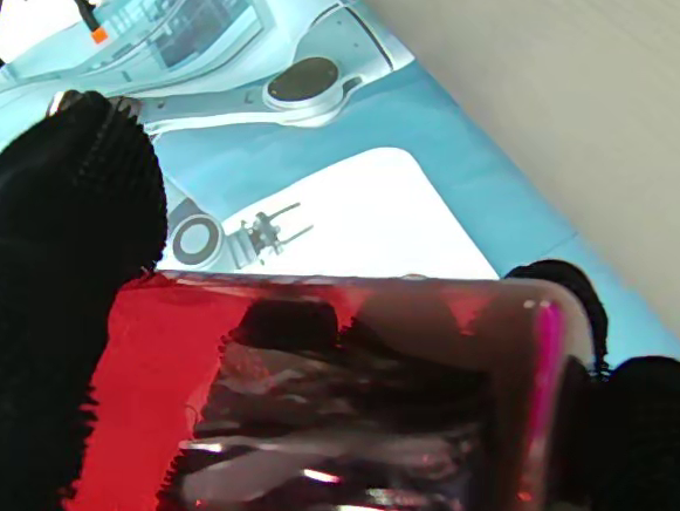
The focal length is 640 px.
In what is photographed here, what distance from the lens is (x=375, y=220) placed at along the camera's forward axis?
0.741 meters

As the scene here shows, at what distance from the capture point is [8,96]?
0.951m

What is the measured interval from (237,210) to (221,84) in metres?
0.206

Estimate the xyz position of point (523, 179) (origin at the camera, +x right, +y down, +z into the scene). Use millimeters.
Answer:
(180, -73, 691)

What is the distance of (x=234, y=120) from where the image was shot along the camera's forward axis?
0.859m

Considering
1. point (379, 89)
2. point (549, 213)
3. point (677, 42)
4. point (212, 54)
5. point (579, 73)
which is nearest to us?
point (677, 42)

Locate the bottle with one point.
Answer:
(324, 455)

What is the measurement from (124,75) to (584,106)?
0.712 meters

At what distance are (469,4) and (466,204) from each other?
21.7 centimetres

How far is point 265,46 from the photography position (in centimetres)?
90.2

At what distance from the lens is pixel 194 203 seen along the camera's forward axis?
812 millimetres

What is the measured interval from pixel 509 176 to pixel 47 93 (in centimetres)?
69.4

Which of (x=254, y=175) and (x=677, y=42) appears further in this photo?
(x=254, y=175)

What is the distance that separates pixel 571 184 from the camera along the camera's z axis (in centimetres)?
55.3

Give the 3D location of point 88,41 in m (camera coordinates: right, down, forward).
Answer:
(-0.399, -0.337, 0.992)

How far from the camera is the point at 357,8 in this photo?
34.63 inches

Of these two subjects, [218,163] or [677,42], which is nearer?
[677,42]

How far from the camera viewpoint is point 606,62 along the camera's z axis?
1.328 feet
